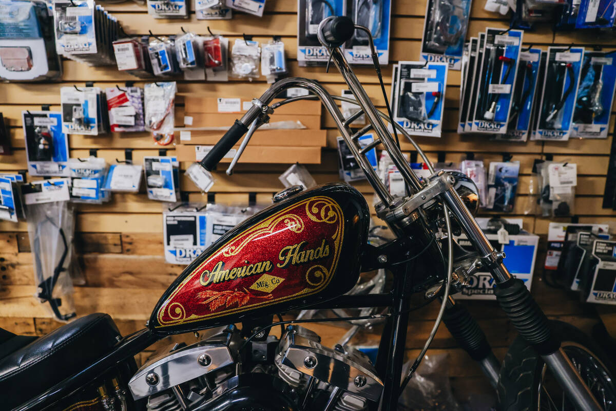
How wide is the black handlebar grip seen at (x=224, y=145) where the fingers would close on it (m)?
0.029
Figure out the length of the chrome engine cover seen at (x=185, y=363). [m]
0.238
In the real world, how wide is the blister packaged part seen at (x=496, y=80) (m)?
0.116
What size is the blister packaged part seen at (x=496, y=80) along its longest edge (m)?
0.332
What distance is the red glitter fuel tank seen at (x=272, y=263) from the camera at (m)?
0.697
